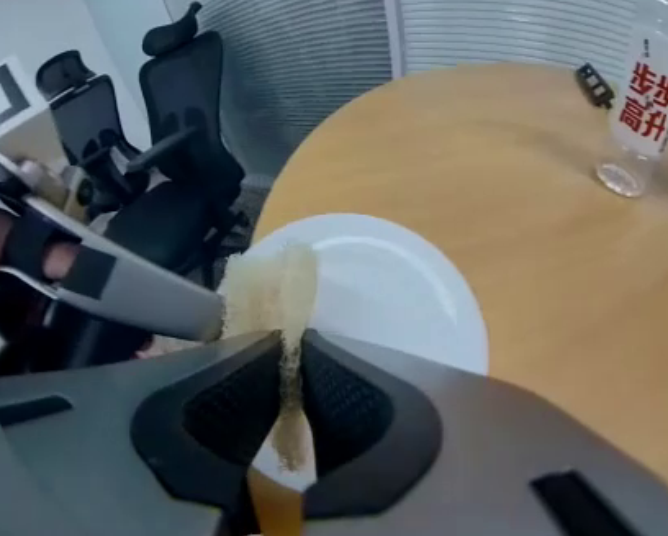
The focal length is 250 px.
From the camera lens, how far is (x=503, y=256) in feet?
0.580

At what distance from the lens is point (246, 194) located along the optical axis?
1676mm

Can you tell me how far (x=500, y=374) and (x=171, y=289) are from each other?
179 mm

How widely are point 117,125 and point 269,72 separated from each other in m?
0.976

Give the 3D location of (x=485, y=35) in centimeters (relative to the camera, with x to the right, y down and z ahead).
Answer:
(44.5, -59.0, 44.2)

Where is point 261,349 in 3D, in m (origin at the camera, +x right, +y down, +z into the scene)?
(-0.027, 0.032, 0.092)

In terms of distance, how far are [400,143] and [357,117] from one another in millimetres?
112

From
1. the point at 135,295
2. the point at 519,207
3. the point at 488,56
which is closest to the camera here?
the point at 135,295

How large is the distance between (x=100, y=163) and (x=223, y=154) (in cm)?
58.9

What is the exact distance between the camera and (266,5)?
0.569 meters

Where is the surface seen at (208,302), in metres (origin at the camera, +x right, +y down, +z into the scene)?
(-0.060, 0.019, 0.112)

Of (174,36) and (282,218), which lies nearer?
(282,218)

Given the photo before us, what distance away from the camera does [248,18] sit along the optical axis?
630mm

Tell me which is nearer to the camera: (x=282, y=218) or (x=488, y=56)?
(x=282, y=218)

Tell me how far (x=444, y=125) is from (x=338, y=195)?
197 millimetres

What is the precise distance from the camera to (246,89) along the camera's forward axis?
0.947m

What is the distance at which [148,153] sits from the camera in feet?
1.484

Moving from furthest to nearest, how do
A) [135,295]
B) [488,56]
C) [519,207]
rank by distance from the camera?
[488,56] → [519,207] → [135,295]

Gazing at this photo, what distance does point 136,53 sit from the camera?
3.062ft

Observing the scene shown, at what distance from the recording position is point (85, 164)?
63.0 cm

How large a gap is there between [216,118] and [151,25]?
0.964 metres

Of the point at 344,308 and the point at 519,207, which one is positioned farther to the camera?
the point at 519,207

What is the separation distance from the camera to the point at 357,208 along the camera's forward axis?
23.0cm
